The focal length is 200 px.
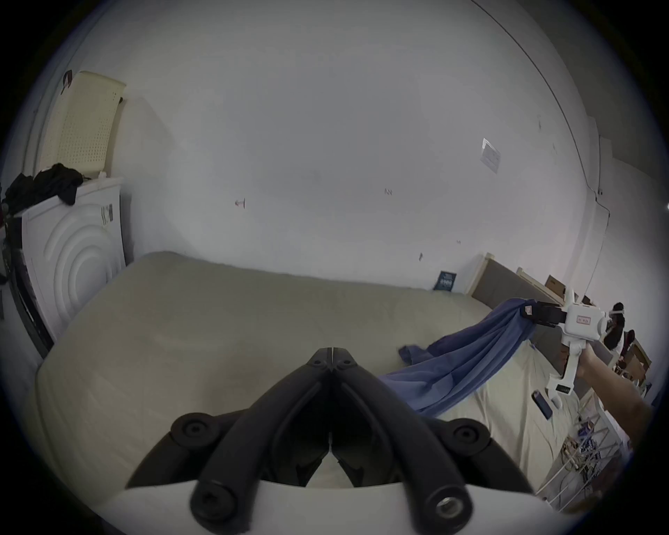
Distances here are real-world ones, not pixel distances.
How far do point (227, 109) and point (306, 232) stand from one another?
0.671 meters

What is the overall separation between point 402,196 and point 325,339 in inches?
29.69

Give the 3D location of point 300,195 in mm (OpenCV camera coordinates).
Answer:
(-146, -310, 802)

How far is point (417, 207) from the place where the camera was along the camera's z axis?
3.089ft

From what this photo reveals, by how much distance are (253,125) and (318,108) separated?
28.1 cm

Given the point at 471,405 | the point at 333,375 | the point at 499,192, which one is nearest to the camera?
the point at 333,375

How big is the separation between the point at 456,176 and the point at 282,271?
1086mm

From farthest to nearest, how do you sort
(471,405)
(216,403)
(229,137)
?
(229,137) > (471,405) > (216,403)

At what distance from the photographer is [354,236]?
934 mm

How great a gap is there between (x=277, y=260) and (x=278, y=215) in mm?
211

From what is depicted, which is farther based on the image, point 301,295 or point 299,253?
point 299,253

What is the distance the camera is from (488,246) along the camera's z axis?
1198 mm

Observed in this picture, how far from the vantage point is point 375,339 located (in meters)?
0.597

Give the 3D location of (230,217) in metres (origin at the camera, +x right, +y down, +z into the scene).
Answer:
(-0.455, -0.223, 0.766)

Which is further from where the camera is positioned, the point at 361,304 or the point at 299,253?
the point at 299,253

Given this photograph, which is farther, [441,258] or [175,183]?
[441,258]

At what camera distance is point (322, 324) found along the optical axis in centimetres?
60.6

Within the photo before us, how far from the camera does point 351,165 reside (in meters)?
0.788

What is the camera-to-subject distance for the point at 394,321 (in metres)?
0.722

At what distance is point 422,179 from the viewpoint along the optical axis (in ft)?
2.881

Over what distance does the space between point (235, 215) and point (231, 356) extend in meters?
0.606

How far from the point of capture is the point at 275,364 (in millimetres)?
416

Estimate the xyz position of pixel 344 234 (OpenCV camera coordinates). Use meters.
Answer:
(0.046, -0.157, 0.919)
